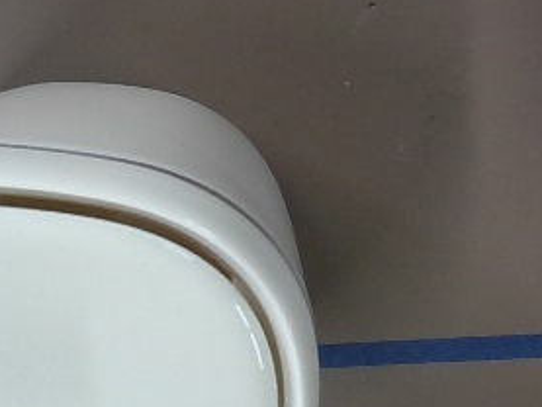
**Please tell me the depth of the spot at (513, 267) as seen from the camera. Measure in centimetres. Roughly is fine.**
33

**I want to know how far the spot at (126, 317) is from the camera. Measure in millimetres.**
188

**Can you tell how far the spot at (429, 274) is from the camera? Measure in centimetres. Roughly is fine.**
33

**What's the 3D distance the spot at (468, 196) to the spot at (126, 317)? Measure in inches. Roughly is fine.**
7

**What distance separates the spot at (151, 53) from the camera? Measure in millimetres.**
307

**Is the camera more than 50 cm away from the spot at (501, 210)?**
No

